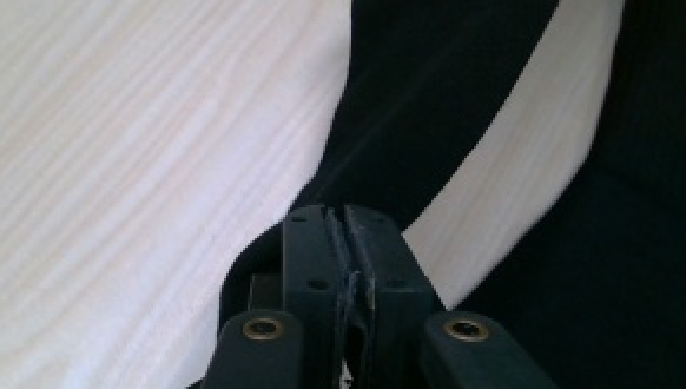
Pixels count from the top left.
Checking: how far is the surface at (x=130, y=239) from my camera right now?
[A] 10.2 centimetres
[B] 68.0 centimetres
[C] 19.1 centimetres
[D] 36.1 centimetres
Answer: [C]
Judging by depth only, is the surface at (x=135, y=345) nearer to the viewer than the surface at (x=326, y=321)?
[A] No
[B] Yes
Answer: [A]
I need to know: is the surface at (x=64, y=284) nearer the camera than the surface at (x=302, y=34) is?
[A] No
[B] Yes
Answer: [B]
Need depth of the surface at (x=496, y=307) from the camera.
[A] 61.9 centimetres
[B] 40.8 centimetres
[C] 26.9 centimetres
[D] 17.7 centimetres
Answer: [D]
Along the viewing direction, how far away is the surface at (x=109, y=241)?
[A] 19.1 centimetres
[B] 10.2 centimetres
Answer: [A]
